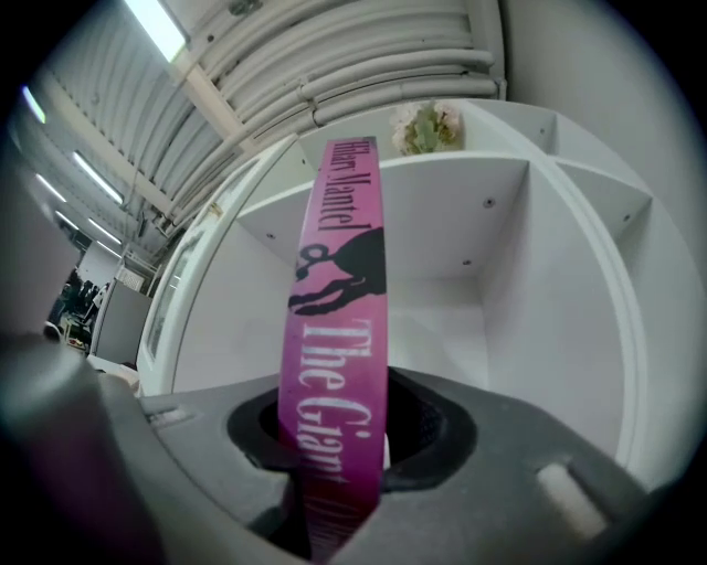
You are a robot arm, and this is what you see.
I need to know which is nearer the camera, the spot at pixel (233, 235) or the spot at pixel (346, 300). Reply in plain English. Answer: The spot at pixel (346, 300), by the look of it.
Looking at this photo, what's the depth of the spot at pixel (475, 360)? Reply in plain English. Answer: Looks like 24.0 centimeters.
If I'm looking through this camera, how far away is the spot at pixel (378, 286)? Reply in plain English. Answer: 6.6 centimeters or so.
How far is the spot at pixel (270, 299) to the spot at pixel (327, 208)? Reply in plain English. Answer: I get 26.8 centimeters.
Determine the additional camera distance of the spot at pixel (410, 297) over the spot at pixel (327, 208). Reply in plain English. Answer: Close to 24.4 centimeters.
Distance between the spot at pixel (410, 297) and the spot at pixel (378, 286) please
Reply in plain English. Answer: About 28.6 centimeters.
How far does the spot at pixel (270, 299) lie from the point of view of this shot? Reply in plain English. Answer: I'd estimate 29.7 centimeters.
